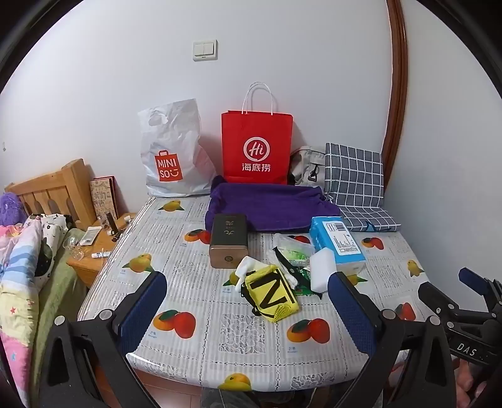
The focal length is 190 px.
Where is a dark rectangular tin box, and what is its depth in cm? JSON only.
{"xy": [229, 240], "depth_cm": 39.6}
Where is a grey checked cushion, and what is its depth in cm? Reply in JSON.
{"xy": [355, 179], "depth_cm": 59.6}
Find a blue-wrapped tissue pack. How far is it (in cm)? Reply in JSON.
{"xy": [337, 243], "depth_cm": 40.2}
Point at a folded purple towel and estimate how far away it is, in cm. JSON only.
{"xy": [267, 206], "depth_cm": 61.0}
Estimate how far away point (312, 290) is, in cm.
34.7
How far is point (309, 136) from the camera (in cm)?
69.3
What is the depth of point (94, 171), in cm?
72.9
